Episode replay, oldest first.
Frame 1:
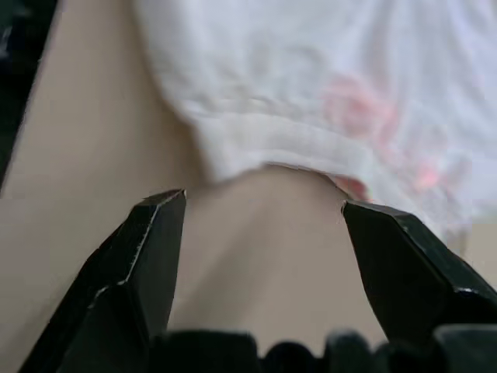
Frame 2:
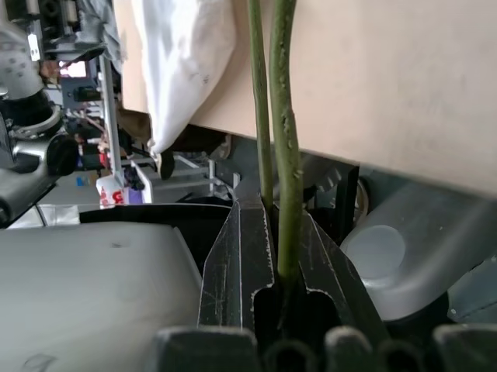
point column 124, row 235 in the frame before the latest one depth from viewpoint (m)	0.065
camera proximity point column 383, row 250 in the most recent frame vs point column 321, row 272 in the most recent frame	point column 321, row 272 in the most recent frame
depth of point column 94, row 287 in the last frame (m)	0.274
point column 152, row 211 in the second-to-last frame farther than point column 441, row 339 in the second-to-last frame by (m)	0.021
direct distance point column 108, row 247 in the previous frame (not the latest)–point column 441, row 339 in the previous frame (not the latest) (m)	0.065
